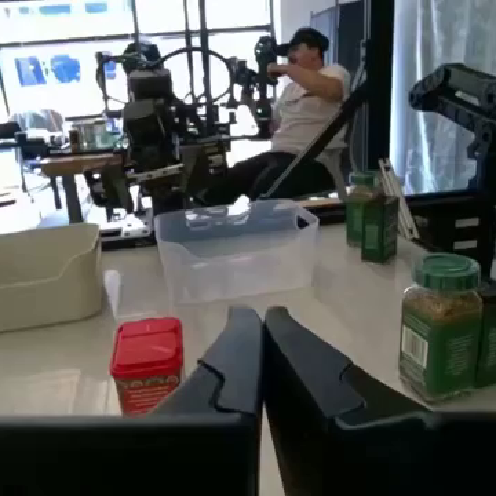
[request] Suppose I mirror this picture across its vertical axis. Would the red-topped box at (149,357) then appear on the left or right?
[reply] right
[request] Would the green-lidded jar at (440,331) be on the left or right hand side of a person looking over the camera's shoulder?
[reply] right
